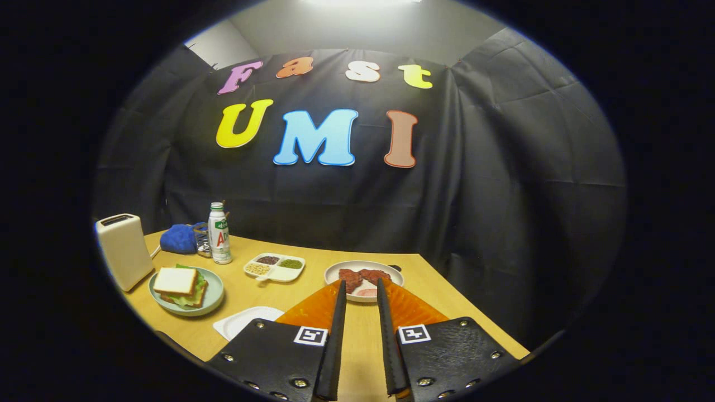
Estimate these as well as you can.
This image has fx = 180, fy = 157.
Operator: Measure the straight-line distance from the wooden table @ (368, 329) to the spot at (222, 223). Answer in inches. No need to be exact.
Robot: Approximately 19 in.
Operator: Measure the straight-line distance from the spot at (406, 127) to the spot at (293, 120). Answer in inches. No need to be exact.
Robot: Approximately 21 in.
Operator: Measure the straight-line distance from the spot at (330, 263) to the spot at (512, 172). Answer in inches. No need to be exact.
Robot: Approximately 32 in.
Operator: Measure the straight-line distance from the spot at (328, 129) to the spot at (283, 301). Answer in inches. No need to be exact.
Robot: Approximately 29 in.
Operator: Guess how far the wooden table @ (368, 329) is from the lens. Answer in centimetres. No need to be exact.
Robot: 26 cm.
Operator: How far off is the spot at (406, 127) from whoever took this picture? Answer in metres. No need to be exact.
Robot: Depth: 0.75 m.
